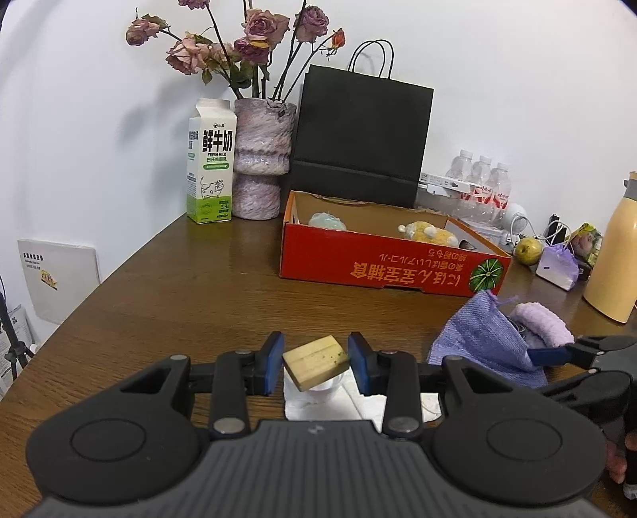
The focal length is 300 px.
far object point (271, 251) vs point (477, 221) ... point (477, 221)
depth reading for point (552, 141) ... 62.6 centimetres
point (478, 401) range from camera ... 6.5 centimetres
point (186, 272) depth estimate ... 34.7 centimetres
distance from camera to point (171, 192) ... 65.2 centimetres
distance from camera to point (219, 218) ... 53.9 centimetres
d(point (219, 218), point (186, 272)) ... 21.6 centimetres
